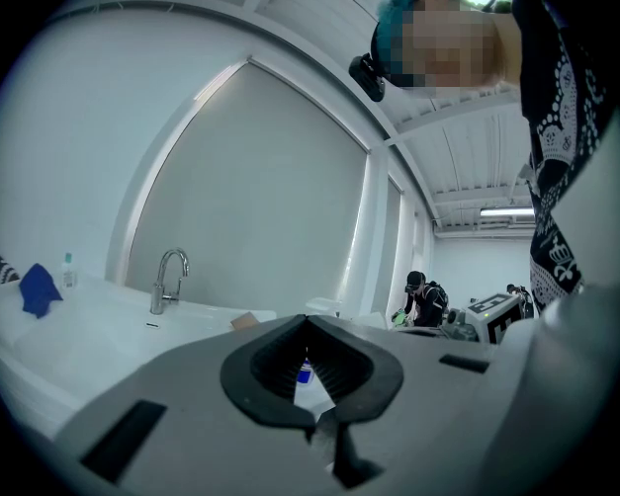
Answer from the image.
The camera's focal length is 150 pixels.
### Could you estimate how far the surface at x=357, y=267 is from the camera? I need it in m. Answer in JSON.
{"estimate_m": 1.400}

### What distance separates the surface at x=300, y=304 from the camera? I need it in m. Answer in JSON.
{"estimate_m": 1.092}

### How far does the camera sit from the surface at x=361, y=185? I need it in m. Answer in JSON.
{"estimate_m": 1.550}

### Distance, the surface at x=361, y=185 to the surface at x=300, y=304? I need it in m. Answer in JSON.
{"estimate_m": 1.388}

### Depth reading at the surface at x=287, y=130? I need it in m. Answer in JSON.
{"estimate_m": 0.956}

### Distance of the surface at x=298, y=218 from the lens? I need it in m. Answer in JSON.
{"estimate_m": 1.052}

### Along the viewing direction, how far away is the surface at x=361, y=294? I need it in m. Answer in JSON.
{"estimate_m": 1.298}

### What depth does the camera see the surface at x=314, y=254 at? I need it in m. Answer in JSON.
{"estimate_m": 1.164}

